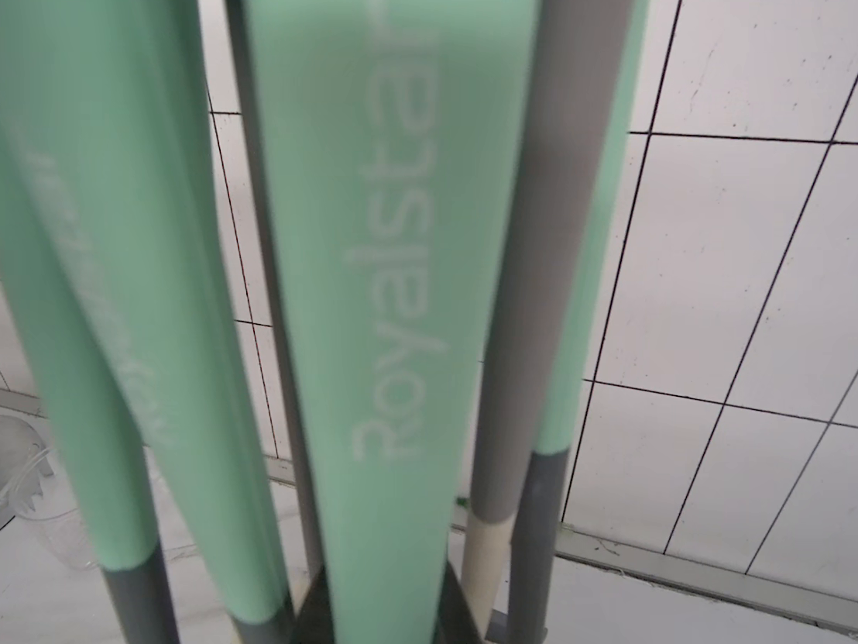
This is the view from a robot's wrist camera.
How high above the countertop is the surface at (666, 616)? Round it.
approximately 0 cm

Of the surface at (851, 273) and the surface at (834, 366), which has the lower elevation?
the surface at (834, 366)

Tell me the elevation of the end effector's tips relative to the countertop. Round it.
approximately 29 cm

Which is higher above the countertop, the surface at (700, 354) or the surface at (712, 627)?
the surface at (700, 354)

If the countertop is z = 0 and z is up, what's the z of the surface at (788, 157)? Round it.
approximately 28 cm

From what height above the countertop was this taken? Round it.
approximately 38 cm

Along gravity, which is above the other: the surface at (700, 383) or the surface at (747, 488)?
the surface at (700, 383)

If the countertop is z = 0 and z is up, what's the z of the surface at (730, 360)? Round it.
approximately 16 cm

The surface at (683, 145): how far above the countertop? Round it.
approximately 29 cm

